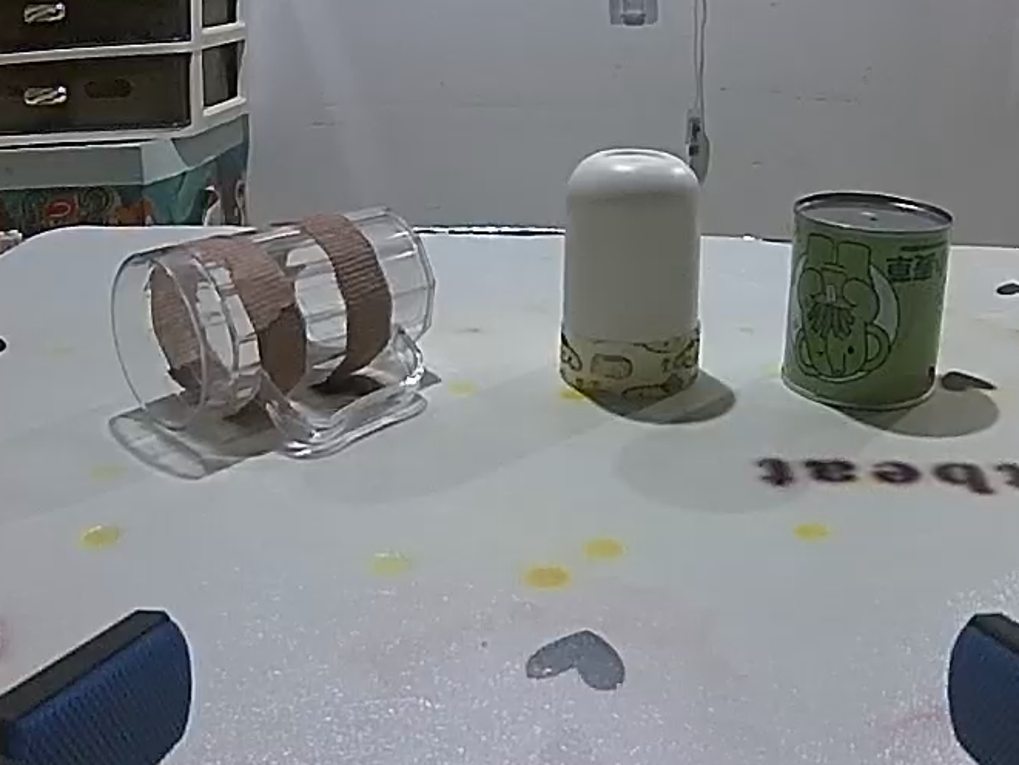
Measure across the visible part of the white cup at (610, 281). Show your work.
Physical span ~ 6.1 cm
Edge pixels: (561, 283), (698, 280)
Apparent span = sqrt((698 - 561)**2 + (283 - 280)**2) = 137 px
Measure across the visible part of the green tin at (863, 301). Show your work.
Physical span ~ 7.0 cm
Edge pixels: (788, 296), (943, 308)
Apparent span = sqrt((943 - 788)**2 + (308 - 296)**2) = 155 px
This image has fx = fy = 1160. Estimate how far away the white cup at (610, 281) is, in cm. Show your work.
Depth = focal length * physical span / apparent span = 1160 * 6.1 / 137 = 51.6 cm
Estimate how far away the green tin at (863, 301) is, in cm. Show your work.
Depth = focal length * physical span / apparent span = 1160 * 7.0 / 155 = 52.4 cm
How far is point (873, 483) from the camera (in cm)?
43.2
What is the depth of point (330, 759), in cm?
28.2
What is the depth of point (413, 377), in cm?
51.6
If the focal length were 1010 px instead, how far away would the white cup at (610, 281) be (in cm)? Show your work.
Depth = focal length * physical span / apparent span = 1010 * 6.1 / 137 = 45.0 cm
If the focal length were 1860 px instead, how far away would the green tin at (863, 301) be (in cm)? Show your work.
Depth = focal length * physical span / apparent span = 1860 * 7.0 / 155 = 84.0 cm
